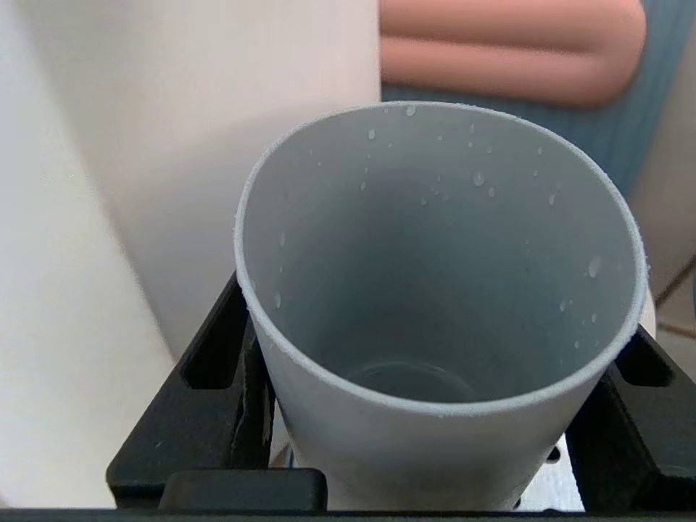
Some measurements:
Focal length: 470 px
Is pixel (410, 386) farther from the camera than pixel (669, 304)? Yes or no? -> no
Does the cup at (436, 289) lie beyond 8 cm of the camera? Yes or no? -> yes
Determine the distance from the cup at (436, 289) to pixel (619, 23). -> 91.1 cm
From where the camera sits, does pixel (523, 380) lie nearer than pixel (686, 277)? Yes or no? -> yes
